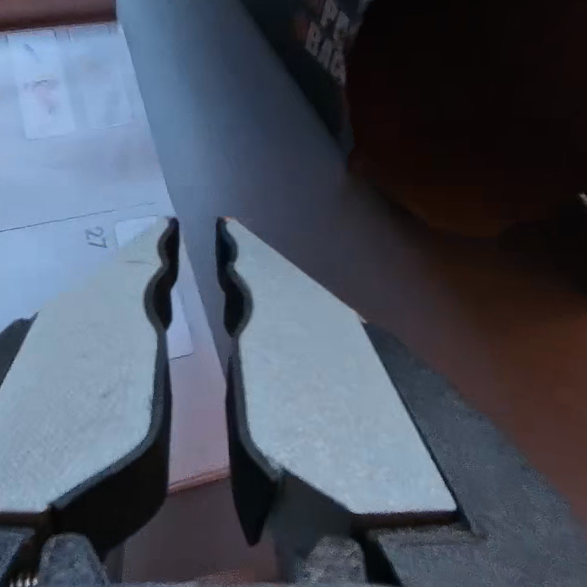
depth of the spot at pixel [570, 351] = 208mm
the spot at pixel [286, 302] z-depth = 103mm
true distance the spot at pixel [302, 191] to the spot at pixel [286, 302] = 112mm
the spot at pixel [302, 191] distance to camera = 206mm
